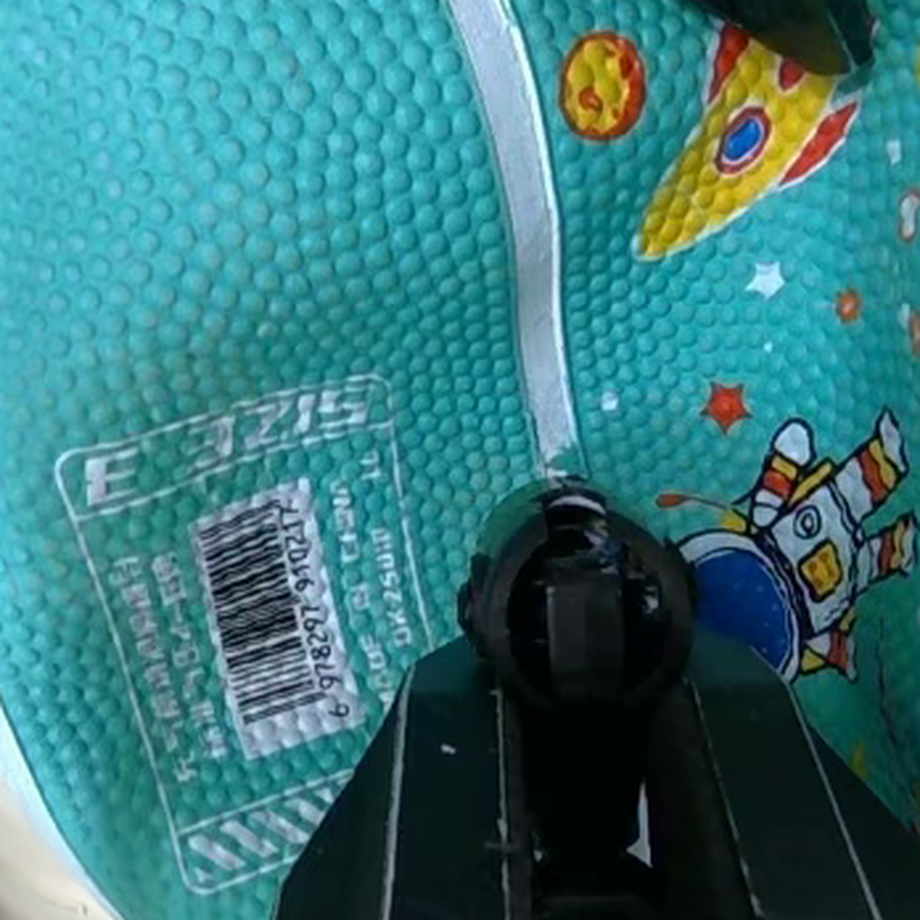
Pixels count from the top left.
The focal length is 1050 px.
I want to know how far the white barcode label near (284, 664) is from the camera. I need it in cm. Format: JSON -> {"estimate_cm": 10.9}
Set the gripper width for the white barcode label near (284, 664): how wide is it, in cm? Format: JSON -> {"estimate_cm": 1.2}
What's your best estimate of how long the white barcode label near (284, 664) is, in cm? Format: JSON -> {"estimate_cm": 2.6}
